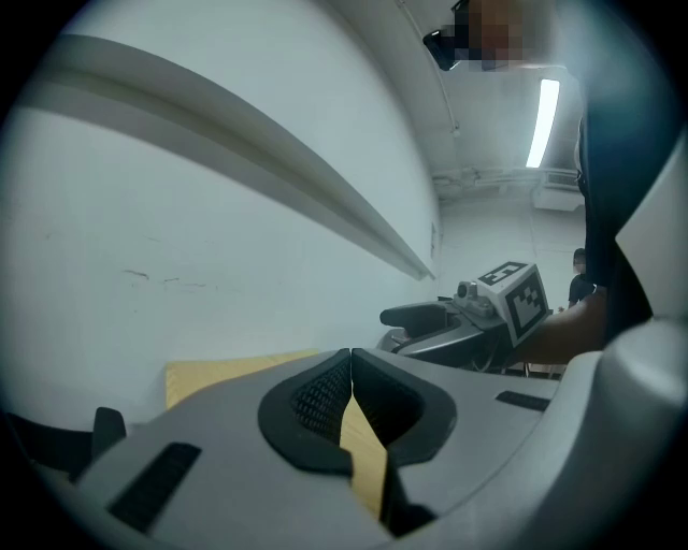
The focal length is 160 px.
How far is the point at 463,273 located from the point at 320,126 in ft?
9.746

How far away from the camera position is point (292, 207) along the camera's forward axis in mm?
606

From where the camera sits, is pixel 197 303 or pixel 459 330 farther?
pixel 197 303

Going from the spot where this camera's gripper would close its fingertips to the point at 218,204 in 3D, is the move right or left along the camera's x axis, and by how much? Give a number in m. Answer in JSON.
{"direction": "left", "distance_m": 0.394}

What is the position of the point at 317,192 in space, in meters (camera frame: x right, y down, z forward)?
(-0.133, -0.371, 0.698)

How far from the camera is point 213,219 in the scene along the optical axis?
1.276 ft

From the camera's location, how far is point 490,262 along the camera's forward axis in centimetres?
221.1

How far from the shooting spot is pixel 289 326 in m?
0.639

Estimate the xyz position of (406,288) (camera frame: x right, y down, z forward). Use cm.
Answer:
(69.6, 17.8, 180.5)

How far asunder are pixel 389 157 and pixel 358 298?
3.173 ft

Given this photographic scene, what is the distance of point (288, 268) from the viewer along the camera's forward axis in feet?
2.033

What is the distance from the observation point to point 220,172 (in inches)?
14.89

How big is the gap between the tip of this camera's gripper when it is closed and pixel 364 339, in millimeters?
1130

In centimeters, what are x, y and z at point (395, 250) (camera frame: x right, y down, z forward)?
(44.5, -20.5, 144.8)

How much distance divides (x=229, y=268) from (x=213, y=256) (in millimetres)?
62

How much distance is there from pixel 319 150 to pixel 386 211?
0.543 metres

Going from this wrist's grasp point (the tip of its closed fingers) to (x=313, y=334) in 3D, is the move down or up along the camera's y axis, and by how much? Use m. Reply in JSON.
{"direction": "down", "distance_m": 0.245}

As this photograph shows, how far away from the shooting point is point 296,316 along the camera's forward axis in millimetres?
663

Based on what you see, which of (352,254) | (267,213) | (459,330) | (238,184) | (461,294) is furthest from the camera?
(352,254)

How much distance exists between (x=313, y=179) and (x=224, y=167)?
353 millimetres

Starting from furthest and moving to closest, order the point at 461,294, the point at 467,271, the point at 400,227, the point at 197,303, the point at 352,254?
1. the point at 467,271
2. the point at 400,227
3. the point at 352,254
4. the point at 197,303
5. the point at 461,294

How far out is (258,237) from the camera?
1.681 feet

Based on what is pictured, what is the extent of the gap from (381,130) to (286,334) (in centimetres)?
128.1

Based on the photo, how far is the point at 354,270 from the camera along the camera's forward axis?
97.1cm

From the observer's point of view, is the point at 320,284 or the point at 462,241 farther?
the point at 462,241

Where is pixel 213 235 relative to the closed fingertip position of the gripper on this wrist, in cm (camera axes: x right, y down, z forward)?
(-40.3, -16.4, 28.6)

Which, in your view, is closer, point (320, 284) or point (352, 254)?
point (320, 284)
